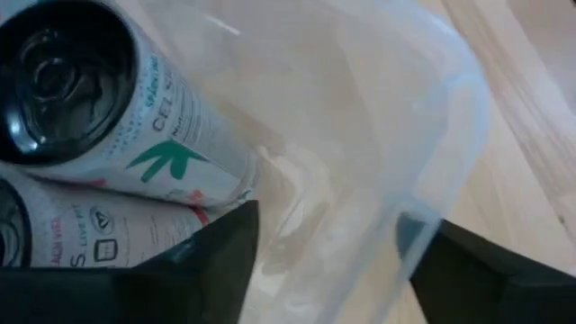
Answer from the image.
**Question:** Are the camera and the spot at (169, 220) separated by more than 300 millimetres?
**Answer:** No

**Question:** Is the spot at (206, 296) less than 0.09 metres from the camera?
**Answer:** Yes

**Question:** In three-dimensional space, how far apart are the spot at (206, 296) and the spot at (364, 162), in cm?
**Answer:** 18.1 centimetres

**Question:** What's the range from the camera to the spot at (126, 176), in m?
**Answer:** 0.105 metres

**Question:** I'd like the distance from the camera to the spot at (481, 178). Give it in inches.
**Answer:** 8.5 inches

